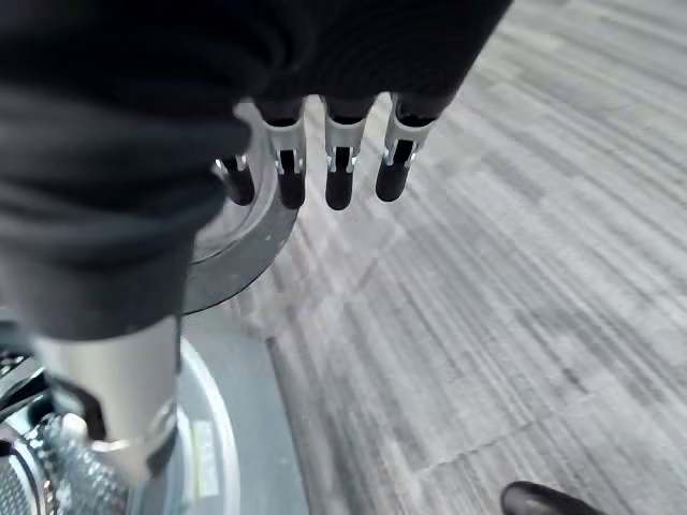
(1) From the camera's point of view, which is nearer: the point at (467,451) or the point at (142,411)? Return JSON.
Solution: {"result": "point at (142,411)"}
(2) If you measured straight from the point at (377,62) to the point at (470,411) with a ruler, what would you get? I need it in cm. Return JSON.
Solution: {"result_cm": 51.2}
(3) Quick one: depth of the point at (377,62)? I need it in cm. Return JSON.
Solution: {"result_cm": 6.4}
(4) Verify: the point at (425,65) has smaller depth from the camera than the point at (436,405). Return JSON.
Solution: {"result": true}
